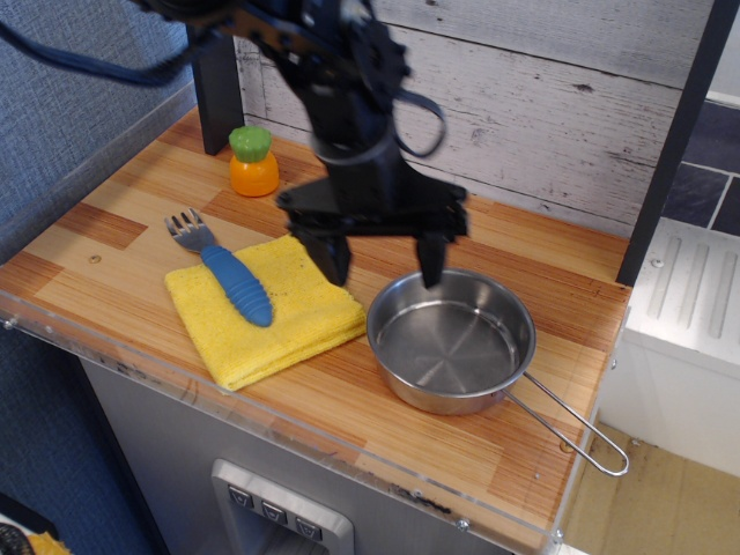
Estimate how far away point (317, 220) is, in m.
0.39
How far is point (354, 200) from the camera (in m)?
0.36
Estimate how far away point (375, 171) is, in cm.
33.8
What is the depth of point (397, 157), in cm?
37.3
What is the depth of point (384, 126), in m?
0.33
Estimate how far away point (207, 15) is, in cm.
21.0
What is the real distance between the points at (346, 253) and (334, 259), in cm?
2.4
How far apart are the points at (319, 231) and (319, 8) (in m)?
0.15
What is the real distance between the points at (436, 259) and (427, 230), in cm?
2.1
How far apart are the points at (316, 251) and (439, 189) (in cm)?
7.8
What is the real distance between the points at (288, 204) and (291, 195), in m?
0.006
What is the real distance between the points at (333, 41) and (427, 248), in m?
0.14
